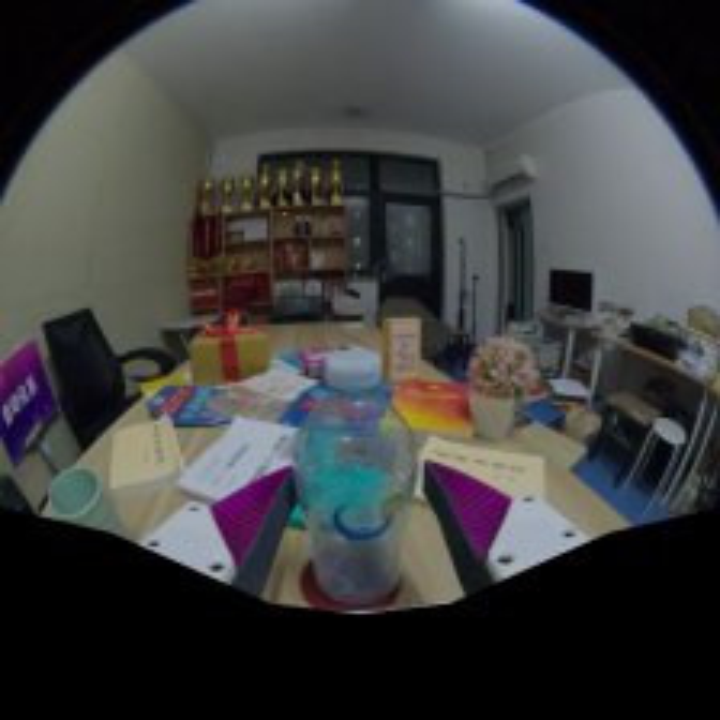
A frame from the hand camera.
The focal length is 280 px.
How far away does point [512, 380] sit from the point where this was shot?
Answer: 38.5 centimeters
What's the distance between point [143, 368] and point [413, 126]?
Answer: 402.5 centimeters
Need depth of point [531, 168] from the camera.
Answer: 214.4 centimeters
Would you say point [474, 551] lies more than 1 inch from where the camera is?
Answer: yep
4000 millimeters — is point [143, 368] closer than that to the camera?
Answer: yep
